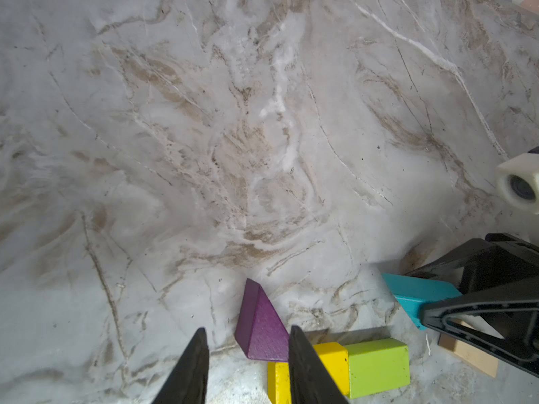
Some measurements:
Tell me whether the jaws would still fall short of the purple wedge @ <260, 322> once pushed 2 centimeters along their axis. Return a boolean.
true
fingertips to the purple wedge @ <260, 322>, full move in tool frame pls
right: 0.7 centimeters / down: 3.4 centimeters / forward: 3.4 centimeters
